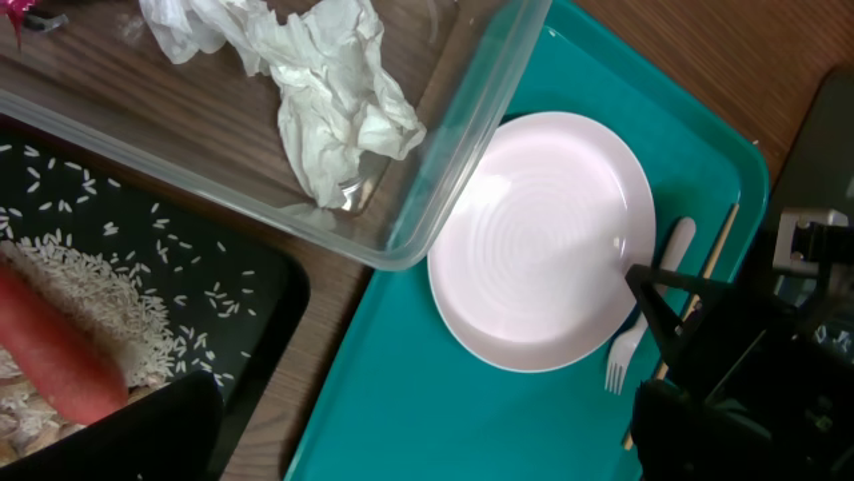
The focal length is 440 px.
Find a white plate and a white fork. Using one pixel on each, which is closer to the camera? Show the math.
White plate: at (547, 234), depth ≈ 32.7 cm
White fork: at (623, 346), depth ≈ 36.3 cm
Comparison: 32.7 < 36.3
Closer: white plate
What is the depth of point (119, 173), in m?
0.236
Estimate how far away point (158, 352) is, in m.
0.254
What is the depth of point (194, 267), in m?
0.254
